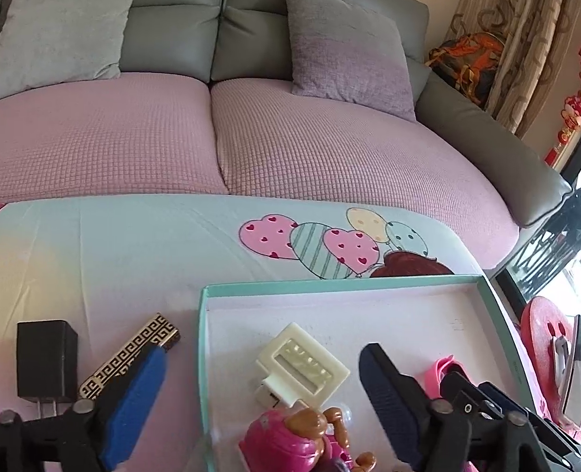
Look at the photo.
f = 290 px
The z-distance from the camera to point x=357, y=246 is 300 mm.
The z-distance from the camera to the teal-rimmed tray at x=205, y=371 is 157 mm.
The z-distance from the camera to point x=456, y=181 is 568 mm.
The z-distance from the camera to point x=134, y=201 is 265 mm.
